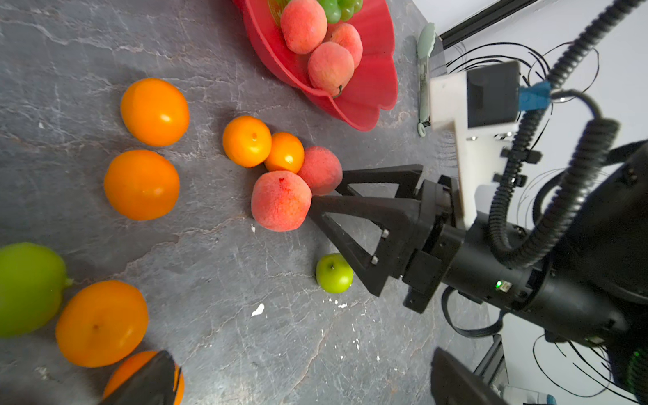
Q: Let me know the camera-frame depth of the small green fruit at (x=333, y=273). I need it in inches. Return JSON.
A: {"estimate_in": 9}
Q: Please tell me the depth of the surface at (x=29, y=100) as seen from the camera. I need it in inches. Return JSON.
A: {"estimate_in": 5}
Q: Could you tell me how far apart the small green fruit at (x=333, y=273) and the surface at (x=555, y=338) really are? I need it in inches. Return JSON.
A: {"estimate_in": 6}
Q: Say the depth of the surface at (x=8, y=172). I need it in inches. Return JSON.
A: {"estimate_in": 4}
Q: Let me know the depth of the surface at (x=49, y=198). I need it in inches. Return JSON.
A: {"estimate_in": 5}
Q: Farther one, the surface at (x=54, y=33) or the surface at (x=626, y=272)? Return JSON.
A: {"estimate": "surface at (x=626, y=272)"}
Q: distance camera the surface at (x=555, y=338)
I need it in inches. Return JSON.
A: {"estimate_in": 8}
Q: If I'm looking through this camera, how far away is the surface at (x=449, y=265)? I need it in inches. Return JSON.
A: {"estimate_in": 7}
